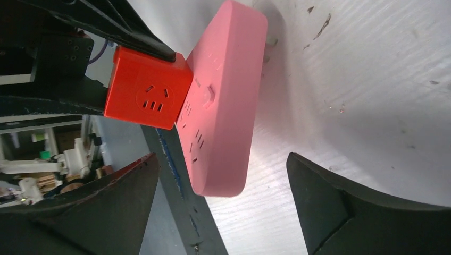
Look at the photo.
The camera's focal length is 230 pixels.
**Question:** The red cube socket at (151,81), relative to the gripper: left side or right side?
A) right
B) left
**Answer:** B)

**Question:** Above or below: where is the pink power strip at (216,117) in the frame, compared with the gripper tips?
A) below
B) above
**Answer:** B)

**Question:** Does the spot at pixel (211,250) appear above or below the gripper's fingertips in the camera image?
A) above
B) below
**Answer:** B)

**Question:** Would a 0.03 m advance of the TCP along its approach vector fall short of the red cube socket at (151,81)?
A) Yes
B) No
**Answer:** A)

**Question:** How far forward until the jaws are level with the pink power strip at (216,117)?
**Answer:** 16 mm

